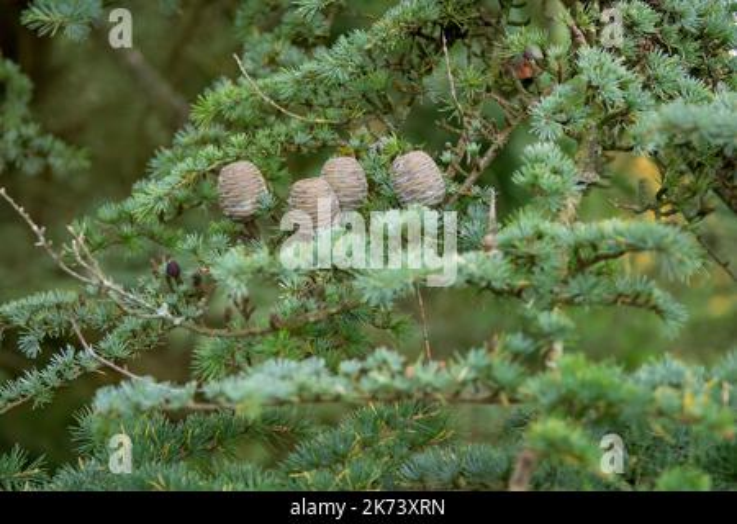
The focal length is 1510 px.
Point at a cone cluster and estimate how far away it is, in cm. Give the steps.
Pixel: (330, 189)
Endpoints: (220, 197), (443, 180)
Size in pixels = sqrt((443 - 220)^2 + (197 - 180)^2) = 224 px
Real size: about 26.3 cm
Depth = focal length * real size / size in pixels = 1510 * 26.3 / 224 = 177.3 cm
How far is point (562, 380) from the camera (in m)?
1.43
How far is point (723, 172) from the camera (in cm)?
176.1
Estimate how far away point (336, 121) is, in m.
1.95
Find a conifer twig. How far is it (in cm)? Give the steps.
Pixel: (275, 103)
Endpoints: (233, 56), (336, 123)
Size in pixels = sqrt((336 - 233)^2 + (123 - 56)^2) = 123 px
Real size: about 15.7 cm
Depth = focal length * real size / size in pixels = 1510 * 15.7 / 123 = 192.7 cm
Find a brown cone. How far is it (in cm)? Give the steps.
Pixel: (241, 190)
Endpoints: (238, 220), (243, 162)
Size in pixels = sqrt((243 - 238)^2 + (220 - 162)^2) = 58 px
Real size: about 6.9 cm
Depth = focal length * real size / size in pixels = 1510 * 6.9 / 58 = 179.6 cm
